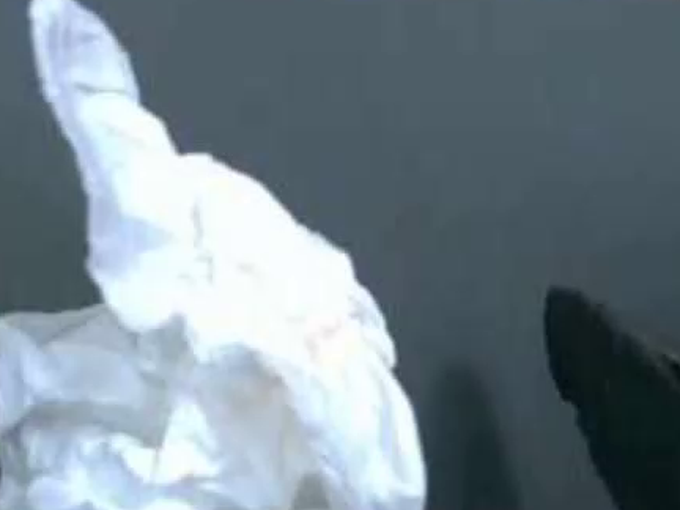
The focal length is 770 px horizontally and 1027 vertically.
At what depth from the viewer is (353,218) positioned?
156 mm

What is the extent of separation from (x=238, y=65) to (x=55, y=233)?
0.056 metres

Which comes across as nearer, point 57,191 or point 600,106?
point 57,191

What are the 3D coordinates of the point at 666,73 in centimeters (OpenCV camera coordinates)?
(7.9, -3.3, 21.3)

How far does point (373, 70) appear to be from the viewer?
18.4cm

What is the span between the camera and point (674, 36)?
223mm

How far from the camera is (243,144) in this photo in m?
0.160

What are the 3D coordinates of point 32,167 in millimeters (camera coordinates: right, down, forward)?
(-59, -13, 142)

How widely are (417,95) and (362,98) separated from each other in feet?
0.045

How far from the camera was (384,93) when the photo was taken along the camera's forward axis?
18.1 cm

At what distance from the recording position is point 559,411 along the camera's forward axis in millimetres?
143

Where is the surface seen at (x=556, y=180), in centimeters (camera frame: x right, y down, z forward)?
(4.5, -1.2, 17.9)

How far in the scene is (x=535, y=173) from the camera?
7.01 inches

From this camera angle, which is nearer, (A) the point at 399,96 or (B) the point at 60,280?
(B) the point at 60,280

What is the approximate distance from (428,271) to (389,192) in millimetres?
17

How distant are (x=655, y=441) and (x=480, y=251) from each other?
5.8cm

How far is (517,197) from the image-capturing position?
0.566 ft

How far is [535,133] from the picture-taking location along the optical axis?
0.610 feet

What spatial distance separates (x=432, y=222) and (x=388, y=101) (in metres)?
0.029
